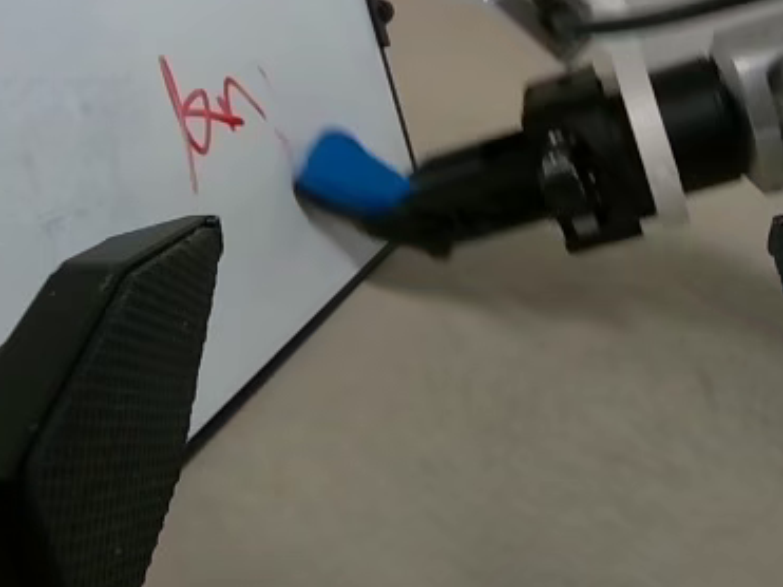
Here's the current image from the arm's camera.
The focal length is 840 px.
> gripper aperture needed for the blue eraser (centimeters)?
around 3.6 centimeters
> So how far away from us is the blue eraser in this picture (centimeters)?
around 31.4 centimeters
